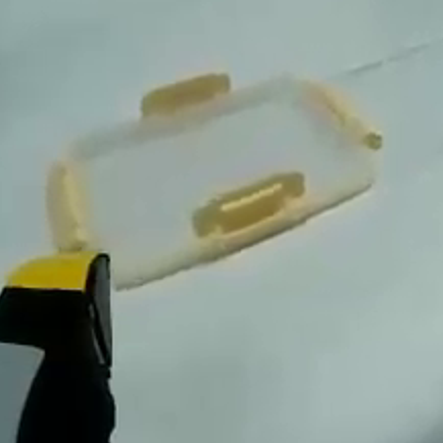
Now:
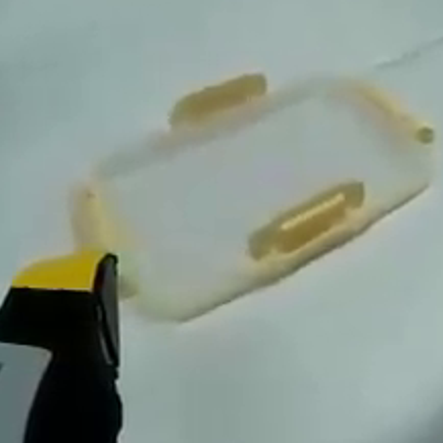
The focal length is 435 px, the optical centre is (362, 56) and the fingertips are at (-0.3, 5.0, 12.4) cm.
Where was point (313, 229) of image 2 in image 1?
[254, 214]
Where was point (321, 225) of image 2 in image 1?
[262, 211]
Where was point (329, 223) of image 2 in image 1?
[271, 210]
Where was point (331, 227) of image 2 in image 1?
[273, 214]
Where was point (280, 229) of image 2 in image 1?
[221, 210]
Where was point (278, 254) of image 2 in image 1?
[221, 233]
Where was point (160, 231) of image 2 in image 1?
[123, 208]
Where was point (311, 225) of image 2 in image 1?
[251, 209]
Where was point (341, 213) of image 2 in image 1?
[280, 201]
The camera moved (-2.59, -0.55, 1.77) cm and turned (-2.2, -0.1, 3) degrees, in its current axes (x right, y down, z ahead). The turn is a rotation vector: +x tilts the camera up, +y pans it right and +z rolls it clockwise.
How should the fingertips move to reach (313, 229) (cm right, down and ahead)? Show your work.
In image 1: (254, 214)
Lens distortion: too large to triangulate
Estimated depth ≈ 18.0 cm
Right of the camera ≈ -2.2 cm
Down from the camera ≈ 7.6 cm
From the fingertips = (right, down, depth) - fingertips = (-2.2, 7.6, 18.0) - (-0.3, 5.0, 12.4) = (-1.9, 2.6, 5.6) cm
Would closing now pinch that exact spot? no
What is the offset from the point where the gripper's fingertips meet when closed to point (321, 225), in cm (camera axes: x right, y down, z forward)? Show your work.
In image 1: (262, 211)
Lens distortion: too large to triangulate
Estimated depth ≈ 18.3 cm
Right of the camera ≈ -1.8 cm
Down from the camera ≈ 7.5 cm
From the fingertips = (right, down, depth) - fingertips = (-1.8, 7.5, 18.3) - (-0.3, 5.0, 12.4) = (-1.5, 2.5, 5.9) cm
Would closing now pinch that exact spot? no
